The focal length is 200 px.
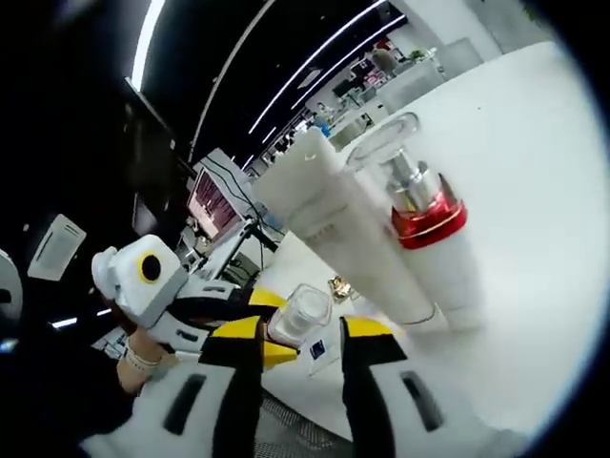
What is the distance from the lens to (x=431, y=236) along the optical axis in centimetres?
7.2

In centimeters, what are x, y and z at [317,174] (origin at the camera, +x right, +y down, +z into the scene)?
(0.7, -2.4, 8.8)

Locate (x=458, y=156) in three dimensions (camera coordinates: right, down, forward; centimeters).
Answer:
(27.3, -12.5, 25.6)

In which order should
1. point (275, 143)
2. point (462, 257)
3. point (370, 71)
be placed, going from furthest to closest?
point (275, 143)
point (370, 71)
point (462, 257)

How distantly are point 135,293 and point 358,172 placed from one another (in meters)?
0.181

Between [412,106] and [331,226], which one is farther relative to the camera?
[412,106]

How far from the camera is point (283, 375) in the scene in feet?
0.739

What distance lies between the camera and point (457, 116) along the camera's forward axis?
0.330 m

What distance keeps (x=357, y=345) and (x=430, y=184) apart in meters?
0.071

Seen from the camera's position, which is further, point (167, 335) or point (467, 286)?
point (167, 335)

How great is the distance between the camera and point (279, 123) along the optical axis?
495.3cm

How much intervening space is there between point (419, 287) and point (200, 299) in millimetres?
181

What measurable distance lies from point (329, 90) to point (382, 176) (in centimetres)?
560.6

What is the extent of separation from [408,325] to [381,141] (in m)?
0.146

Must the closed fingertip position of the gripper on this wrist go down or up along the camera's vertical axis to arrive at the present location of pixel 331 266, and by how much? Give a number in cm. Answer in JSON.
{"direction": "up", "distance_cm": 3.2}

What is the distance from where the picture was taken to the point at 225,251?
0.605m

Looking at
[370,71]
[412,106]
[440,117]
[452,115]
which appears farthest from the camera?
[370,71]

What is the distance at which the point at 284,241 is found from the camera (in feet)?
2.183

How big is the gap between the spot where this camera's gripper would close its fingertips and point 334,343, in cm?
12.6

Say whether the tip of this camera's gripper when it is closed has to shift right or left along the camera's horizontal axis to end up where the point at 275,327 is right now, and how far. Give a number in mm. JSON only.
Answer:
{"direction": "left", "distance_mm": 29}

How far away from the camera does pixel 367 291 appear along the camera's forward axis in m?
0.121

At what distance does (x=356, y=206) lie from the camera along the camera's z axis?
0.089m

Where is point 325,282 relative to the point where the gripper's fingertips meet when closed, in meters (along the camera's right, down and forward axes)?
(0.027, 0.036, 0.200)

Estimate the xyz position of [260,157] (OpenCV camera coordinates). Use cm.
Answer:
(-115.9, -194.0, 523.3)

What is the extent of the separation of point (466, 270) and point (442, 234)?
34 mm

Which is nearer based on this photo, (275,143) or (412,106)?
(412,106)

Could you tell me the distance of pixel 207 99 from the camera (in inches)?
101.16
